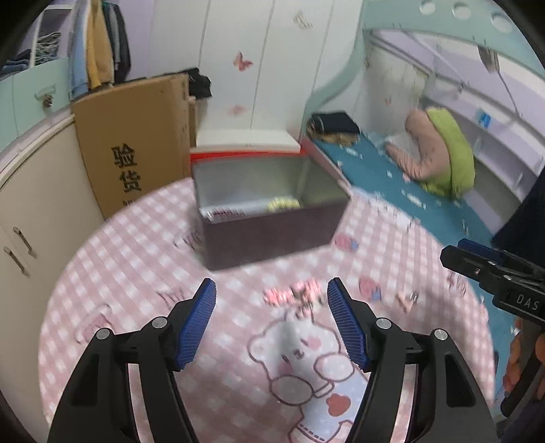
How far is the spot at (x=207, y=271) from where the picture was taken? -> About 7.7 inches.
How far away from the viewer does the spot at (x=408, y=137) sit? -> 47.4 inches or so.
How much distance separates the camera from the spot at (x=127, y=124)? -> 21.8 inches.
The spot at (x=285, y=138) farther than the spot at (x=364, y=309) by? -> My estimate is 49.3 inches.
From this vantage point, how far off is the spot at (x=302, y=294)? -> It's about 7.5 inches away.
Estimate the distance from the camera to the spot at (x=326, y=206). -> About 7.4 inches from the camera.
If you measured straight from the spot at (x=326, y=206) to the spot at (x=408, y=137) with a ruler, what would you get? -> I get 60.1 inches.
